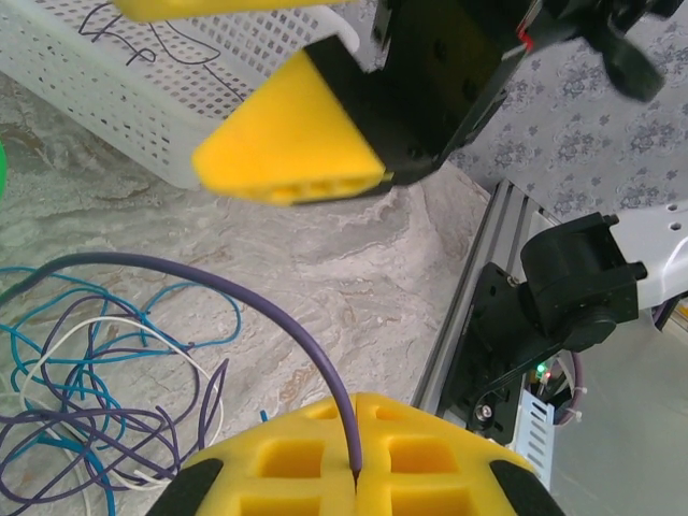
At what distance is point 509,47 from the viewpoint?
0.345ft

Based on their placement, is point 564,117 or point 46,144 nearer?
point 46,144

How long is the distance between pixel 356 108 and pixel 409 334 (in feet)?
0.84

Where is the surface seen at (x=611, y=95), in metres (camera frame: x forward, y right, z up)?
(0.528, 0.331, 0.207)

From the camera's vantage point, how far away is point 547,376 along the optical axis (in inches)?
17.00

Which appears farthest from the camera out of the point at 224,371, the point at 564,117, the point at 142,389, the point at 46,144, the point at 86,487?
the point at 564,117

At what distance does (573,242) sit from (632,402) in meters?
0.28

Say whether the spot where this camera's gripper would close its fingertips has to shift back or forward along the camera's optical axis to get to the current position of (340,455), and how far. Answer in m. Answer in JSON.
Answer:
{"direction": "back", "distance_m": 0.028}

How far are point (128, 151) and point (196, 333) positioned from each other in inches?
6.02

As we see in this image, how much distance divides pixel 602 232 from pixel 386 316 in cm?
18.1

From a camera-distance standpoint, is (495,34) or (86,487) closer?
(495,34)

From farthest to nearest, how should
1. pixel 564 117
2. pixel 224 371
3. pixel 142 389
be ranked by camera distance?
pixel 564 117 → pixel 224 371 → pixel 142 389

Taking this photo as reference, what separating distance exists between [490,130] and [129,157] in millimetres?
484

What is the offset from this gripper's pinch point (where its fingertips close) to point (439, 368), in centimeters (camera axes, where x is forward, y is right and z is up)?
(27.6, 7.7, -6.1)

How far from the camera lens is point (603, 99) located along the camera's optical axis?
0.53 m

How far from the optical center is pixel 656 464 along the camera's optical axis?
16.93 inches

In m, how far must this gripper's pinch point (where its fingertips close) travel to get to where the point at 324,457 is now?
0.03

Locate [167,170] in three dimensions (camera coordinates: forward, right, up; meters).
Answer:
(0.318, -0.138, 0.067)

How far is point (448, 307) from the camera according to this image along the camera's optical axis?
0.42 m

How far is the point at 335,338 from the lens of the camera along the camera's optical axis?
335 millimetres

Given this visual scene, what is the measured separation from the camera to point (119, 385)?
0.24 m

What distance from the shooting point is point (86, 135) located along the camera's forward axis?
331mm

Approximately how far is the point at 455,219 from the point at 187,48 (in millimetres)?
354

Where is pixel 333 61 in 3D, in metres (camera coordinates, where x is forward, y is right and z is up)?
(0.157, -0.006, 0.074)

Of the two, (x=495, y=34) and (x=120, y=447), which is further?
(x=120, y=447)

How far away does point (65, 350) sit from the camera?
24.2 centimetres

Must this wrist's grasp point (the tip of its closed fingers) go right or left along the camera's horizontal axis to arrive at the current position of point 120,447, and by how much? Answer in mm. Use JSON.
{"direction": "left", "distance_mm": 123}
